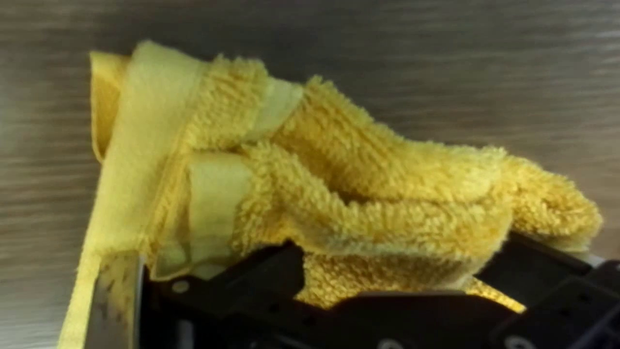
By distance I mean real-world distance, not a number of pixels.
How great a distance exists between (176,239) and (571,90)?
13.8 centimetres

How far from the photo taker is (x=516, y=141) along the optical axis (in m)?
0.127

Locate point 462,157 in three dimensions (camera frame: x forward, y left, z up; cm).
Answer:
(10.9, -4.7, 0.6)

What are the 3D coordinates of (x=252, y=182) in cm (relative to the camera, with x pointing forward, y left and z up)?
(10.4, 1.7, -0.2)

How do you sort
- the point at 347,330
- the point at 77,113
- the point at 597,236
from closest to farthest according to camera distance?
the point at 347,330 < the point at 77,113 < the point at 597,236

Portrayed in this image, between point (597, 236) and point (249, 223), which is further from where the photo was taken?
point (597, 236)

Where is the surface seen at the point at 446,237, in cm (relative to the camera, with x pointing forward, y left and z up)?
(11.0, -4.2, -1.9)

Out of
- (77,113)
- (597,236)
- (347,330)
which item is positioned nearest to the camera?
(347,330)

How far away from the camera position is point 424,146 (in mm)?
109

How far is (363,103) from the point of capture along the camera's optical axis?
112 millimetres

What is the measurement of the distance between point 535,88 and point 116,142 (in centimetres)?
13.0

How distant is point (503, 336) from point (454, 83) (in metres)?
0.074

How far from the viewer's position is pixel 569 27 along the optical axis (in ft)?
0.355

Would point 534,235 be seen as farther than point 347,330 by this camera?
Yes

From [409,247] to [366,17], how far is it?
69mm

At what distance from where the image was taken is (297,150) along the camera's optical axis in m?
0.107

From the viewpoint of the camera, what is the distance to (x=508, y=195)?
11.6cm

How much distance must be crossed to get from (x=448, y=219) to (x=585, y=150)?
2.74 inches

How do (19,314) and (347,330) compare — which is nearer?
(347,330)

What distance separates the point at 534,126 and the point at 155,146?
12.5 cm

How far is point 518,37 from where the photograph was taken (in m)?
0.108

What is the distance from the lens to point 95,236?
10.5cm

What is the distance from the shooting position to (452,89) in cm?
11.4
